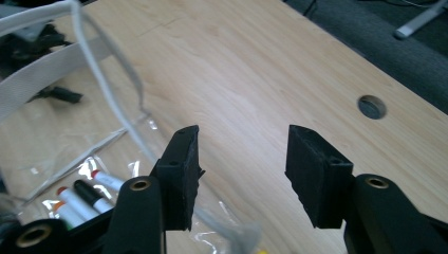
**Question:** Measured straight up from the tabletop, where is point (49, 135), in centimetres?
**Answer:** 0.0

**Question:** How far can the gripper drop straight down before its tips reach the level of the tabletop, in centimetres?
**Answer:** 22.2

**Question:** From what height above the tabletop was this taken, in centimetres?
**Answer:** 32.5

